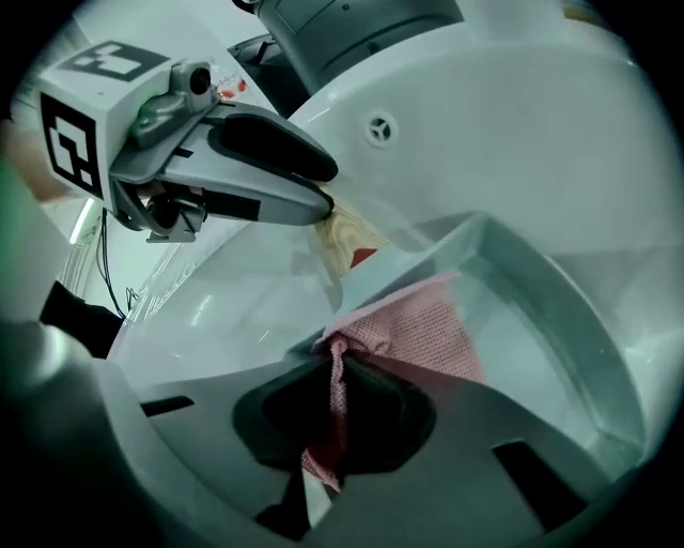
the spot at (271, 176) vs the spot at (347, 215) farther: The spot at (347, 215).
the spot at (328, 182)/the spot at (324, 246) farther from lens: The spot at (328, 182).
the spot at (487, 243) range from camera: 0.088 m.
